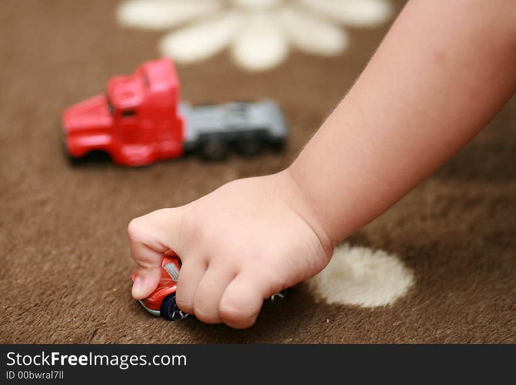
**Question:** How much is the distance from the small red toy car at (169, 289) to the red toy truck at (166, 121)?
A. 4.2 in
B. 2.3 in
**Answer:** A

**Question:** I'd like the distance from the camera to the small red toy car at (169, 289).
A. 17.1 in
B. 11.8 in
**Answer:** B

**Question:** What is the longest dimension of the red toy truck at (166, 121)?
A. 0.9 in
B. 1.8 in
C. 3.6 in
**Answer:** C

**Question:** How far from the camera would you say the red toy truck at (166, 121) is?
A. 15.3 in
B. 7.7 in
**Answer:** A

